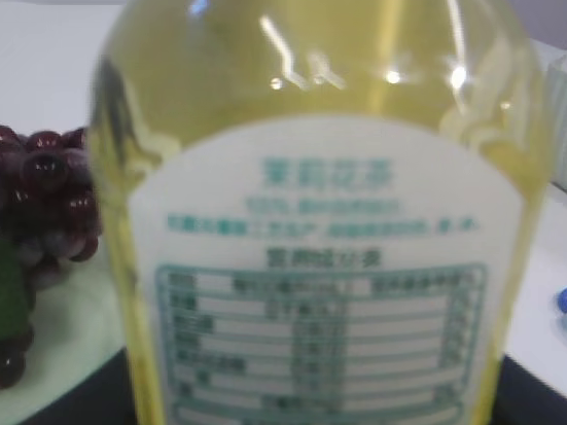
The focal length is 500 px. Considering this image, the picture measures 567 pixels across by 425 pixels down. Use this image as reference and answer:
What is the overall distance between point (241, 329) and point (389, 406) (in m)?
0.022

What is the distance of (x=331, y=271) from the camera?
55mm

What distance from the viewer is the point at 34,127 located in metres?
0.433

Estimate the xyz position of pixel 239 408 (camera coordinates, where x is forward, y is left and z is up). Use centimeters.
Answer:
(6.4, 0.5, -2.4)

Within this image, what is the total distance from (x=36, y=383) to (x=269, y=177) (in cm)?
22.2

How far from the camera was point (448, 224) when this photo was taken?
55 millimetres

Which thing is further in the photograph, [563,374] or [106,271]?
[106,271]

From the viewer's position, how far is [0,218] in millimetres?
227

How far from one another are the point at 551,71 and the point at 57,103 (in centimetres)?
43.4

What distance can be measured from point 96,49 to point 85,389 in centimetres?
61.3

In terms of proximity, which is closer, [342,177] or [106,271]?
[342,177]

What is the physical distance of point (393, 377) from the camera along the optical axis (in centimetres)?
6.2

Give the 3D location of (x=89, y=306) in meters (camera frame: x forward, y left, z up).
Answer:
(0.268, 0.101, -0.048)

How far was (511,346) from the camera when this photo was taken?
0.882 ft

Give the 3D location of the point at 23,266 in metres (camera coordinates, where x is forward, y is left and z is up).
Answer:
(0.261, 0.131, -0.027)

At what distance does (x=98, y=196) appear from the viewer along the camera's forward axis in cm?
26.4

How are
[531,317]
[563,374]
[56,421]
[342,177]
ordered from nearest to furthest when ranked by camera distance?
[342,177] < [56,421] < [563,374] < [531,317]

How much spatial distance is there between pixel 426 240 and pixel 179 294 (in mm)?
28

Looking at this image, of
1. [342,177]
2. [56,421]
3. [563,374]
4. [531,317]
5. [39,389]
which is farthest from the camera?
[531,317]

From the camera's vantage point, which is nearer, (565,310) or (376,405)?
(376,405)

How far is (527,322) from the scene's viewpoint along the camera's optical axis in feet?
0.934

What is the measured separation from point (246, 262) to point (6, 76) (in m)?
0.561

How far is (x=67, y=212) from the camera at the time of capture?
243 mm
